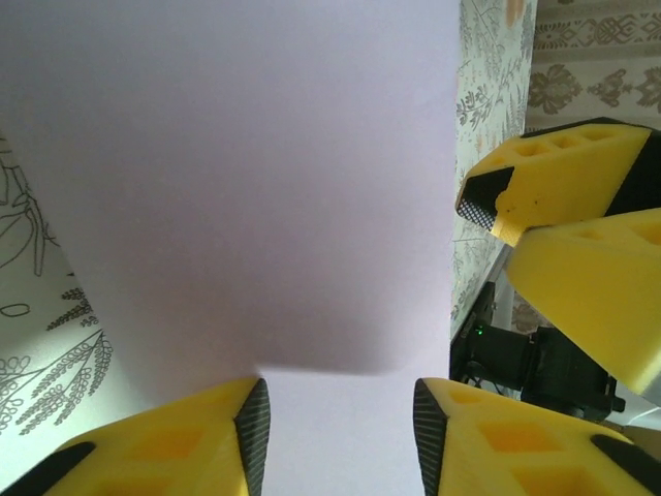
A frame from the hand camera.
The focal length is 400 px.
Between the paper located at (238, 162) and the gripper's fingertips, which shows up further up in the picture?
the paper located at (238, 162)

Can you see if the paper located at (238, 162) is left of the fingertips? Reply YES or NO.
YES

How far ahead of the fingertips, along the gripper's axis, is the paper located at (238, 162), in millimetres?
21 mm

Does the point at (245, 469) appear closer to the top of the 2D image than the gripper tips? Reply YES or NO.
NO

